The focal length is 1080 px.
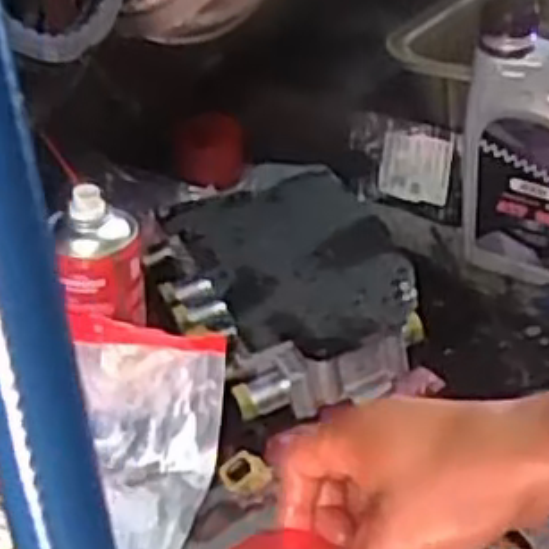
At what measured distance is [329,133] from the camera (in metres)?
1.015

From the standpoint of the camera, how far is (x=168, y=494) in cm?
72.1

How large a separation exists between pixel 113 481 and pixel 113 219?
0.179m

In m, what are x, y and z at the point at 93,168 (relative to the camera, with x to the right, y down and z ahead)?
(-0.159, -0.093, 0.952)

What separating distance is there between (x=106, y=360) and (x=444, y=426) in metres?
0.341

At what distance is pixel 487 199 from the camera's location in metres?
0.847

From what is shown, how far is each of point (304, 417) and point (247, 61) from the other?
487 millimetres

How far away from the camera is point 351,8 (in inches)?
43.08

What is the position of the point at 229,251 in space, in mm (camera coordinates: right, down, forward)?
(-35, -18, 850)

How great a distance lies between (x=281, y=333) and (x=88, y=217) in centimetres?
16.3

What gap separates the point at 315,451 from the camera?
0.489 m

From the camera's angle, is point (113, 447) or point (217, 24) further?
point (217, 24)

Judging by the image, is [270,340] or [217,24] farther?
[217,24]

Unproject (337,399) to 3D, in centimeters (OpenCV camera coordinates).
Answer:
(4.3, 8.5, 74.4)

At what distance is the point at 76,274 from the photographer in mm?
699

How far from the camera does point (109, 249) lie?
710mm

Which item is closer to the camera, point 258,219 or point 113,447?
point 113,447

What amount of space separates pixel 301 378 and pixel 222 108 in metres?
0.358

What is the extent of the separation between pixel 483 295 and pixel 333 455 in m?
0.388

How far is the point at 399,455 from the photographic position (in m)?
0.451

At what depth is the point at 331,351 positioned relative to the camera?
0.737 metres
